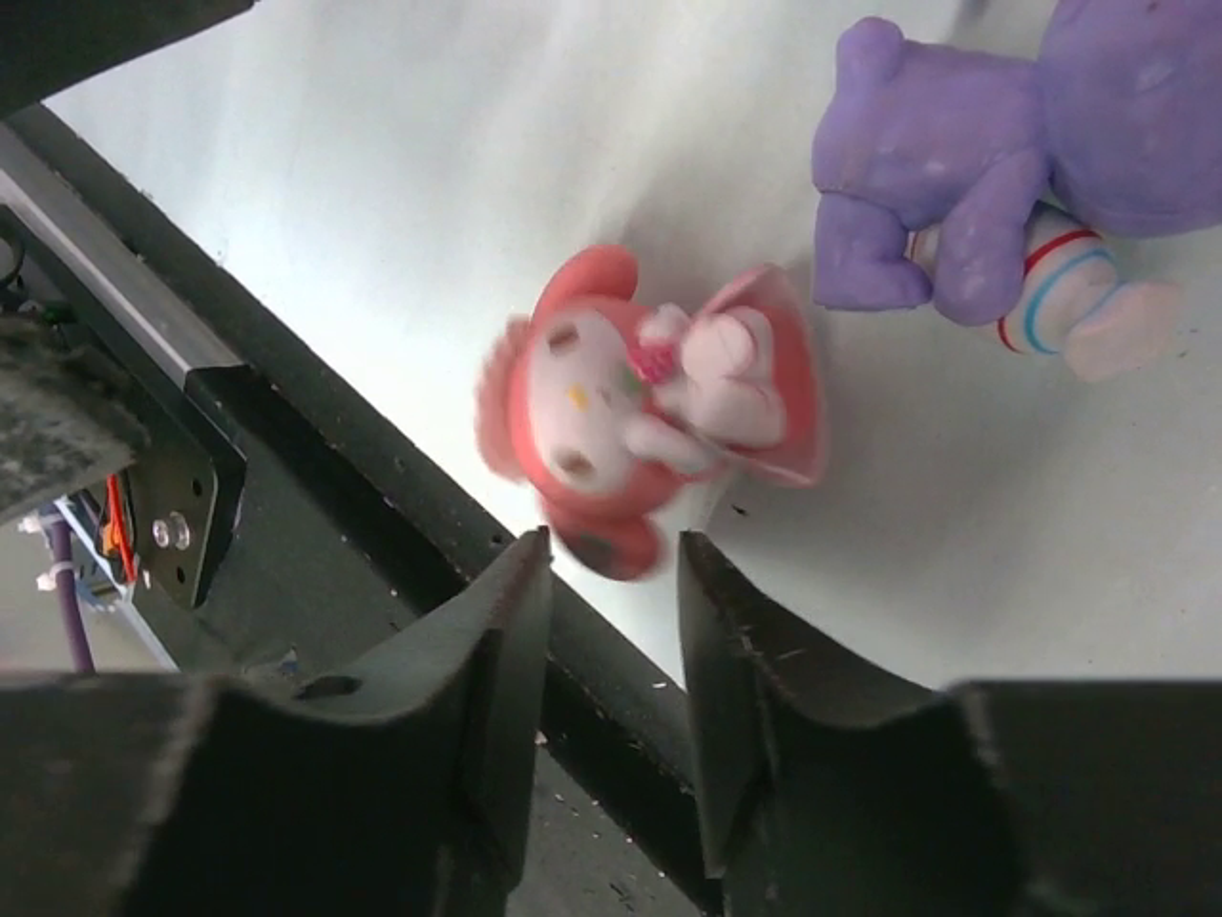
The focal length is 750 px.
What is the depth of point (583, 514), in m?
0.124
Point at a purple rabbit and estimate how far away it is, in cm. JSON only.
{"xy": [951, 138], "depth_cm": 8.7}
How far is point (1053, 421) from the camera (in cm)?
11.6
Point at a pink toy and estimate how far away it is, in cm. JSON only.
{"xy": [617, 402], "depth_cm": 11.7}
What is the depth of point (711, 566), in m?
0.121
